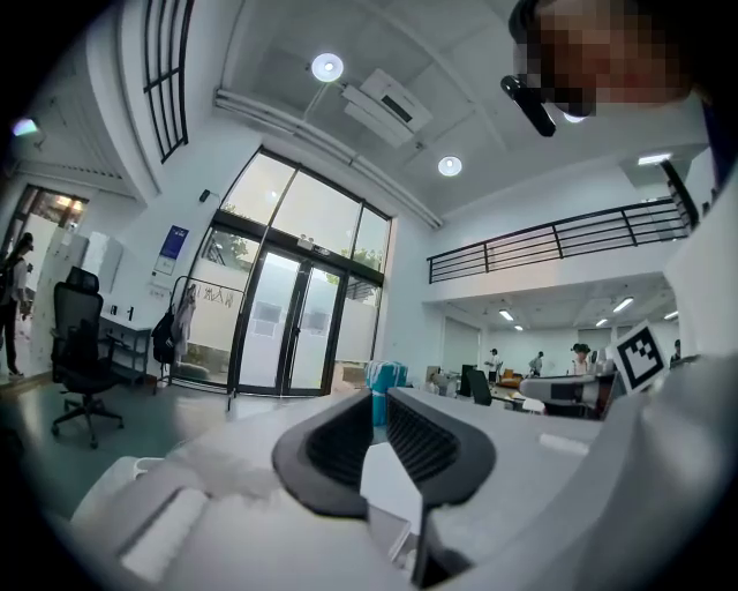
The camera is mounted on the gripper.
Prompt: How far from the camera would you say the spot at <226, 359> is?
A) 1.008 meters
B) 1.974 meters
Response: B) 1.974 meters

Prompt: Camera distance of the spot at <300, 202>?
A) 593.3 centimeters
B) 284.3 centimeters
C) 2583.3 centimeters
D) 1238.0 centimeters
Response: B) 284.3 centimeters

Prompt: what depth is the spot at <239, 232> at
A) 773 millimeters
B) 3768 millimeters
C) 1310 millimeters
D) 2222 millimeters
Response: D) 2222 millimeters

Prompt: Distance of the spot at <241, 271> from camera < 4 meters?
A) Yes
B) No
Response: A) Yes

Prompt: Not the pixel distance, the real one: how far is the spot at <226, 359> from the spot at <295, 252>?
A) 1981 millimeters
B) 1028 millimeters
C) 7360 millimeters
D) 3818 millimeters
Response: A) 1981 millimeters

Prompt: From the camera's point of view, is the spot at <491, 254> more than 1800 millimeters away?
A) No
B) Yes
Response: B) Yes

